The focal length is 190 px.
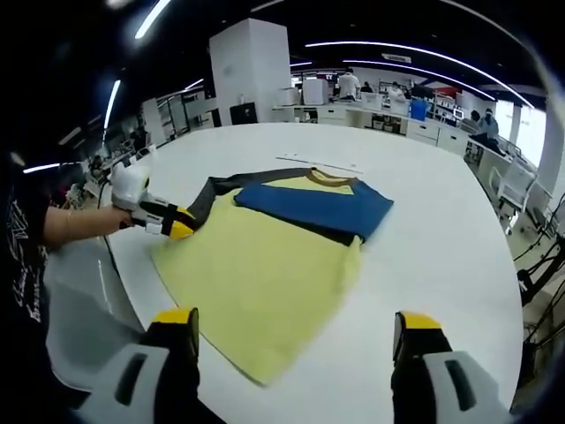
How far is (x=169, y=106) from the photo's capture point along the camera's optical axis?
4.307m

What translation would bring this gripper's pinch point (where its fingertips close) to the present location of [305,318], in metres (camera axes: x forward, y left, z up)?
(0.068, -0.003, -0.051)

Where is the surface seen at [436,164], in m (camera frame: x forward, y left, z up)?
(0.517, -0.541, 0.231)

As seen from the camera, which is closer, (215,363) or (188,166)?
(215,363)

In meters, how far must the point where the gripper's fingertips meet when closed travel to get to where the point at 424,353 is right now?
0.090

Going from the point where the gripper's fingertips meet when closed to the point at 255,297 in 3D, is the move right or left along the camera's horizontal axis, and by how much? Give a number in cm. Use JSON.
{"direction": "left", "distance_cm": 5.8}

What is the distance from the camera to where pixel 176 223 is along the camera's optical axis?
30.1 cm

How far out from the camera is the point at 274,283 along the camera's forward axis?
0.778 ft

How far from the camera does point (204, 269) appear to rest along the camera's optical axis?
260 mm

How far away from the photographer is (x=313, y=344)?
172mm

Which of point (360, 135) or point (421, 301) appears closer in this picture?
point (421, 301)

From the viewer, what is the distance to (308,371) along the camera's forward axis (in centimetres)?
14.8

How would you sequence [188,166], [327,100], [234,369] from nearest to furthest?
[234,369] < [188,166] < [327,100]

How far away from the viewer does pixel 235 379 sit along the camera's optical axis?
0.465 ft

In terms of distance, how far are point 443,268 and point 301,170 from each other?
40.0 cm

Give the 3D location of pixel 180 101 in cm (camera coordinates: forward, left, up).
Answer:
(445.9, 386.7, 431.5)

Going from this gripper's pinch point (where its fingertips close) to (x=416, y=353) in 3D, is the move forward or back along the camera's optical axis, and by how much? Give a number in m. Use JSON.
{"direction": "back", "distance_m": 0.075}

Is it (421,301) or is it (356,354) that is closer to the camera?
(356,354)

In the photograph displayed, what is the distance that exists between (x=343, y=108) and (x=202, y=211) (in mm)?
2251

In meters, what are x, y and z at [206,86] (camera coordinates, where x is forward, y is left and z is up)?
(2.480, 1.629, 2.639)

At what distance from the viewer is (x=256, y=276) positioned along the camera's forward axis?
24.8 centimetres

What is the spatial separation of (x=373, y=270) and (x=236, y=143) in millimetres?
857

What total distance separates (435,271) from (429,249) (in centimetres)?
4.6

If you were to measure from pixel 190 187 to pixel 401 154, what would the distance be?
750 mm

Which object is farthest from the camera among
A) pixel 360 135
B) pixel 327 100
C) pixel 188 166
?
pixel 327 100

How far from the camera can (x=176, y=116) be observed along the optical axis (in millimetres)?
4615

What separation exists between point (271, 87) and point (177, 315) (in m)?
3.316
